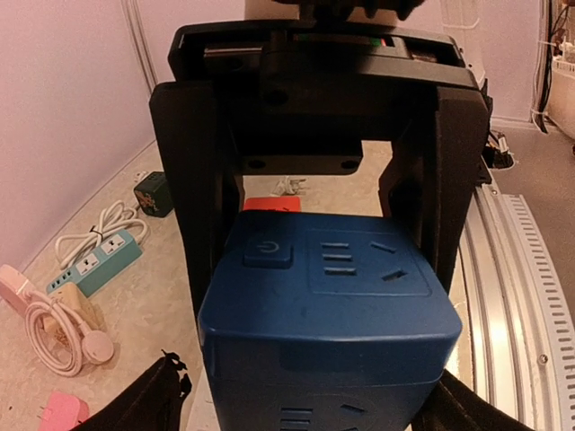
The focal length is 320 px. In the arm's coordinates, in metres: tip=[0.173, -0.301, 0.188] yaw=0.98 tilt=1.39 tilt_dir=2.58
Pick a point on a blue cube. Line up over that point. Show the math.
Blue cube: at (330, 325)
Spot straight below the gripper: (292, 372)
Offset right in the picture ≈ 0.013 m
Offset up in the picture ≈ -0.009 m, ignoring height (the point only appears above the landing spot because of the viewpoint)
Picture right, in the arm's axes = (cos(yaw), sin(yaw)) = (cos(0.98), sin(0.98)) = (0.557, 0.830)
Picture up, in the arm's axes = (-sin(yaw), cos(yaw)) = (-0.830, 0.557)
Move = offset right × picture right + offset up × picture up = 0.013 × (0.557, 0.830) + (-0.009) × (-0.830, 0.557) = (0.015, 0.006) m
New position = tip + move = (0.173, -0.301) + (0.015, 0.006) = (0.188, -0.295) m
Length of the move = √(0.015² + 0.006²) = 0.016 m
Lined up before moving (within 0.02 m)? 0.016 < 0.02, so yes
